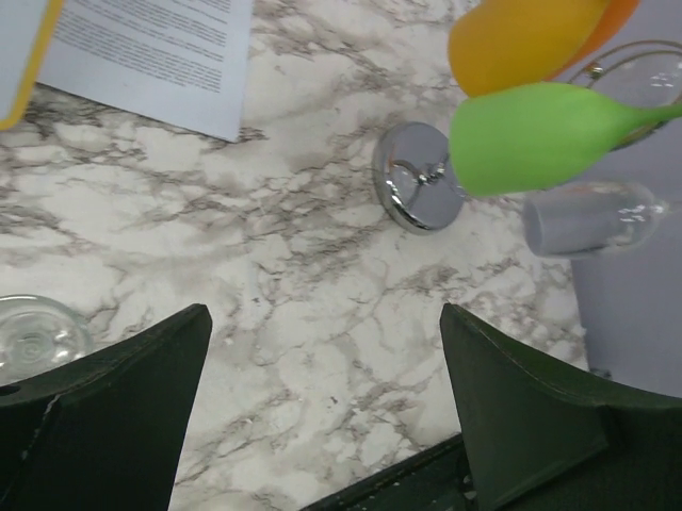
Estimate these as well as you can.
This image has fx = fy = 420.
Q: Approach-axis distance from fingertips to the yellow-framed whiteboard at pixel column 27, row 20, please. Report lengths in centimeters. Just the number.
A: 19.2
Q: how far left or right do the fingers have to go to be in line with the yellow-framed whiteboard
Report lengths in centimeters.
A: left: 18.5
